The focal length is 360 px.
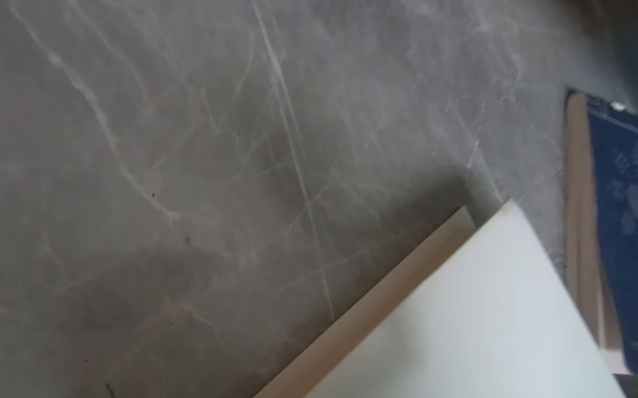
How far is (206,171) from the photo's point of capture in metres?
0.128

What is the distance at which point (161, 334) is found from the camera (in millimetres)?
113

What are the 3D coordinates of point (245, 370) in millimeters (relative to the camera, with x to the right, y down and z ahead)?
(-26, 56, 120)

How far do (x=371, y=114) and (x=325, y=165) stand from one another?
31mm

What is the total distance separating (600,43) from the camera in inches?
8.85

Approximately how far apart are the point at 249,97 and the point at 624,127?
0.203 metres

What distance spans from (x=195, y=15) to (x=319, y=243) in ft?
0.298

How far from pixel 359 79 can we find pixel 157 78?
7.9 cm

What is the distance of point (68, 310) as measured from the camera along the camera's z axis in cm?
10.5

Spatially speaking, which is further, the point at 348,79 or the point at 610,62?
the point at 610,62

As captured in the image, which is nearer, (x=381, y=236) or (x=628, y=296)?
(x=381, y=236)

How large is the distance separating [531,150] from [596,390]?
0.348ft

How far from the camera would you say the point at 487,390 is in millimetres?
126

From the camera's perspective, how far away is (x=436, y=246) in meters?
0.158

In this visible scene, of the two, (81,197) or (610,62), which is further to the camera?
(610,62)

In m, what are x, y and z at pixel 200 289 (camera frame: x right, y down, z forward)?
(-0.041, 0.029, 0.120)

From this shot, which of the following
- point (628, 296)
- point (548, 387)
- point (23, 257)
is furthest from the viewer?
point (628, 296)

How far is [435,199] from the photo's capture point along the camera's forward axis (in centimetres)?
16.2

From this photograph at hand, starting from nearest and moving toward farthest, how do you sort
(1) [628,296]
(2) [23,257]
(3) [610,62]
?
1. (2) [23,257]
2. (1) [628,296]
3. (3) [610,62]

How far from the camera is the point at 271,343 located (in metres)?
0.125

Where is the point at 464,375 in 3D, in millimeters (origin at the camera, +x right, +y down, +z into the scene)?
(50, 58, 123)

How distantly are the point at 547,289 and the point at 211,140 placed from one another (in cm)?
14.4

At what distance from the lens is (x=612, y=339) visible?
15.9cm
